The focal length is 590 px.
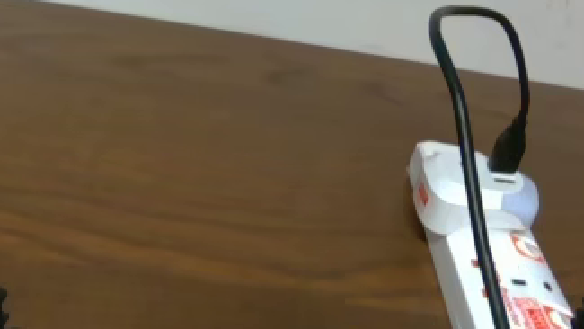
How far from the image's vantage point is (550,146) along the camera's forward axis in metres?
0.525

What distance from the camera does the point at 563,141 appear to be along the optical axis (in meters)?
0.535

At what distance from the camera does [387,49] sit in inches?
24.36

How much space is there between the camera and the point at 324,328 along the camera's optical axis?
308 mm

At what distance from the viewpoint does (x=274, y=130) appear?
457mm

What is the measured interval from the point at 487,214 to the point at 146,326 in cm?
20.4

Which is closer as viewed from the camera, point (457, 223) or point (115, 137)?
point (457, 223)

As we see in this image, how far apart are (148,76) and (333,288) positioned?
26.7cm

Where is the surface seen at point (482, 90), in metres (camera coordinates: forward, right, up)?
(0.575, 0.188, 0.073)

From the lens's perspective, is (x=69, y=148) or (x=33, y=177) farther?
(x=69, y=148)

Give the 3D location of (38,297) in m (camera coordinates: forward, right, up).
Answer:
(0.295, -0.128, -0.067)

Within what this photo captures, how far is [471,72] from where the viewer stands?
0.610 meters

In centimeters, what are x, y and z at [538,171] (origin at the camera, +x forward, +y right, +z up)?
(48.6, 20.3, -0.5)

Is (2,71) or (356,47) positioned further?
(356,47)

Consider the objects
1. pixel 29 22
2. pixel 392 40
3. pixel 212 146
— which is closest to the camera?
pixel 212 146

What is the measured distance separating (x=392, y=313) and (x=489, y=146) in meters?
0.221

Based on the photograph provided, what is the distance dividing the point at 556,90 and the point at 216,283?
470 millimetres

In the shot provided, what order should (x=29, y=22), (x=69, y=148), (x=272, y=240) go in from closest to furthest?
1. (x=272, y=240)
2. (x=69, y=148)
3. (x=29, y=22)

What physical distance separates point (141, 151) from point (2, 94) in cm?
13.2

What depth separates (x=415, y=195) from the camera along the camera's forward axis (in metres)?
0.383

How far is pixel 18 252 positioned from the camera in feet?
1.042

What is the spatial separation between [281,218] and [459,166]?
120 mm

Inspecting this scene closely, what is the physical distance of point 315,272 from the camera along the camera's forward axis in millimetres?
338
